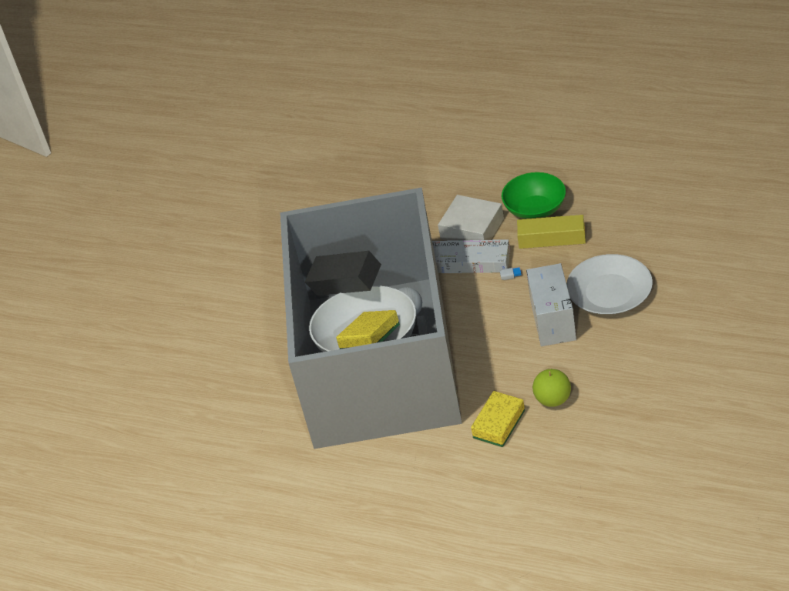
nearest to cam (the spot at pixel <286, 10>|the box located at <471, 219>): The box located at <471, 219>
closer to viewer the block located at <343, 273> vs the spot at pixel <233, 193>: The block located at <343, 273>
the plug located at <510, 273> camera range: 9.8 ft
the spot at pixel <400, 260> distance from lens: 9.8 ft
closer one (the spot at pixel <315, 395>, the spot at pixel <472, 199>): The spot at pixel <315, 395>
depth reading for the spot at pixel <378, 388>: 8.8 ft
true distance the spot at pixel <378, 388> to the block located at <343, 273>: 0.7 ft
